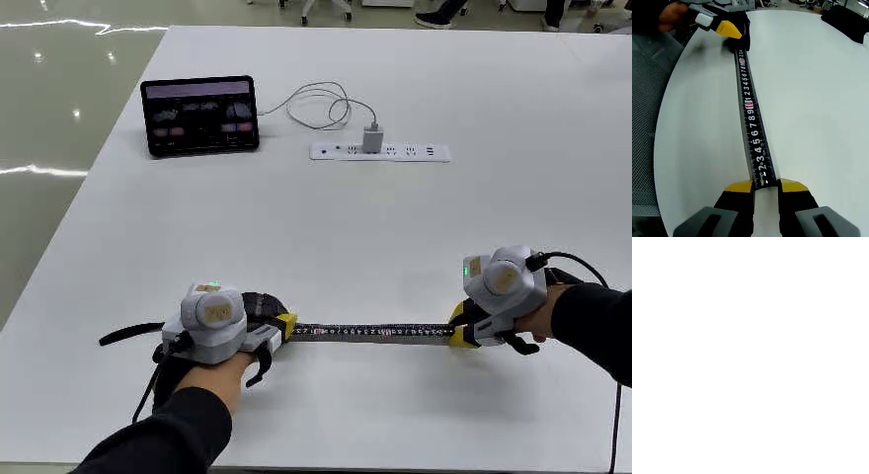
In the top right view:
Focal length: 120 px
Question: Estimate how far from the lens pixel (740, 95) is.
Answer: 17.2cm

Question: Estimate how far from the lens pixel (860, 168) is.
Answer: 10.5cm

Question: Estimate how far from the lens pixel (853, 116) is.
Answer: 14.0cm

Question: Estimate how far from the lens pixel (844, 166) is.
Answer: 11.2cm

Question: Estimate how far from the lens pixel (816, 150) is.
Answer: 12.8cm

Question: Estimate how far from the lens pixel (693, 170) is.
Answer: 13.5cm

